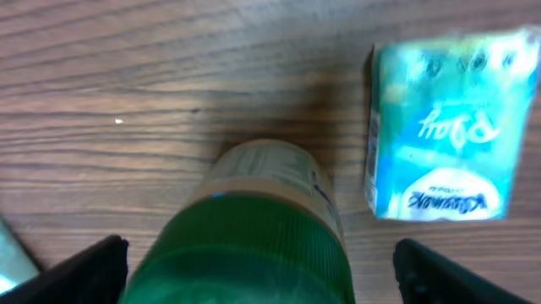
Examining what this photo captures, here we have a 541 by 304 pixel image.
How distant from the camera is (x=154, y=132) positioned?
14.5 cm

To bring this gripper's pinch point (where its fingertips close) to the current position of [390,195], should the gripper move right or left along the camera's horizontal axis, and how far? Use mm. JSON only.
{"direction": "right", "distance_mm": 52}

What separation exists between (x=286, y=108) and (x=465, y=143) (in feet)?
0.244

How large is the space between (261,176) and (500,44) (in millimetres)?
91

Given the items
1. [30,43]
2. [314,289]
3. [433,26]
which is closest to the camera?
[314,289]

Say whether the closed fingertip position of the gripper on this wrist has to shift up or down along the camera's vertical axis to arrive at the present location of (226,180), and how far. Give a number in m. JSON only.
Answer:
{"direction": "up", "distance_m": 0.024}

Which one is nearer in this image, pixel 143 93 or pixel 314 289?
pixel 314 289

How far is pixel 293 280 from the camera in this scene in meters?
0.061

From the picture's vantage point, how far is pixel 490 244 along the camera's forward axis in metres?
0.145

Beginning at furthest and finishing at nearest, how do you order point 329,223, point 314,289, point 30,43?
point 30,43 > point 329,223 > point 314,289

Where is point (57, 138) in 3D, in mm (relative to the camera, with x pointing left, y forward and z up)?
(119, 153, 7)

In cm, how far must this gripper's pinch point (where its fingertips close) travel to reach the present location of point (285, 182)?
2.4

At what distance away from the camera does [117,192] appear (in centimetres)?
16.1

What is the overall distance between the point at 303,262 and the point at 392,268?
0.119m

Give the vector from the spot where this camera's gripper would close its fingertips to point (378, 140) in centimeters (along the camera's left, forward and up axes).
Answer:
(-4.5, 1.8, 3.9)

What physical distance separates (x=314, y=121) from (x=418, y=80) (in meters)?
0.049

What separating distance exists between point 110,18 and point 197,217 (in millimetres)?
110

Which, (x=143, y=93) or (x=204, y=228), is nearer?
(x=204, y=228)

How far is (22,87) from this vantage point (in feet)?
0.476

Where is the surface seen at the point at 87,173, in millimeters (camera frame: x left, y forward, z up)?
(105, 159, -13)

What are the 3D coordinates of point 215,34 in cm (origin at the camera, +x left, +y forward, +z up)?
(2.4, 12.5, 5.3)

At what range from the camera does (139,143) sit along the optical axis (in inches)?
5.85

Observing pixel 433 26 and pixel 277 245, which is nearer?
pixel 277 245

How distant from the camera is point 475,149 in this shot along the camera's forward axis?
0.102 m

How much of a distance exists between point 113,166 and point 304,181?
114mm

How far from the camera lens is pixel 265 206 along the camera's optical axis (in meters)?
0.080

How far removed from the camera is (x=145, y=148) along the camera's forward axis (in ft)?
0.488
